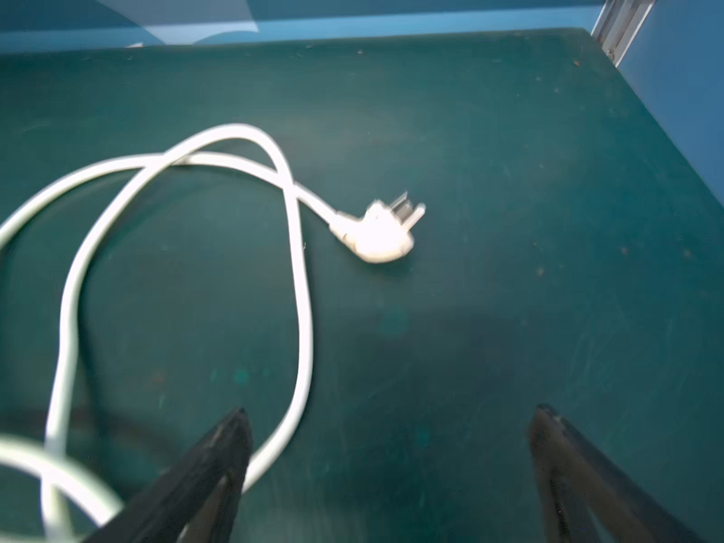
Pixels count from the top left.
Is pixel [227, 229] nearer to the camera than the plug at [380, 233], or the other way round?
the plug at [380, 233]
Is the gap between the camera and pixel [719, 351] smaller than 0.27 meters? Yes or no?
yes
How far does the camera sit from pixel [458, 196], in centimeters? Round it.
22 centimeters
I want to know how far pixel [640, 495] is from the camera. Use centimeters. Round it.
6 centimeters
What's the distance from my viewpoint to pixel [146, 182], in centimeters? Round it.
24 centimeters
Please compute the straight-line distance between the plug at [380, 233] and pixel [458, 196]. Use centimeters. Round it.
8 centimeters
